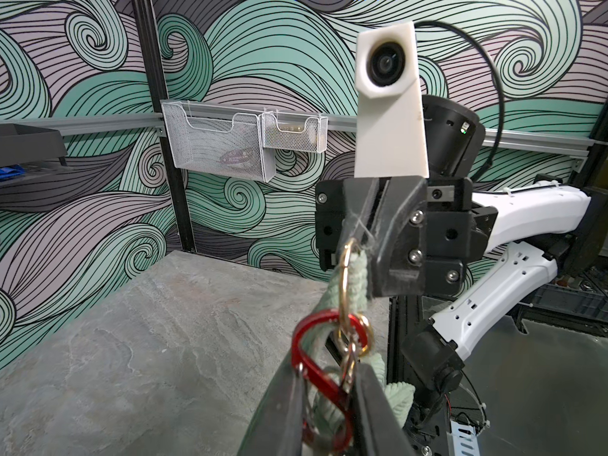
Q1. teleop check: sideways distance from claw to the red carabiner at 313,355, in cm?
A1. 0.5 centimeters left, more or less.

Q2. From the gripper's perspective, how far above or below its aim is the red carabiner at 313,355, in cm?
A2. Go 1.2 centimeters up.

